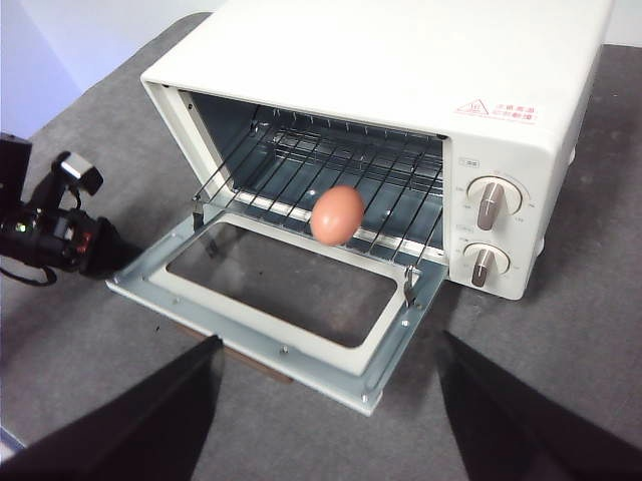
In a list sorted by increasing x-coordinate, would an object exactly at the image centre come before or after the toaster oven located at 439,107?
before

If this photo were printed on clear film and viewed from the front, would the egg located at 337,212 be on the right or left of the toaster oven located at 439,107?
left

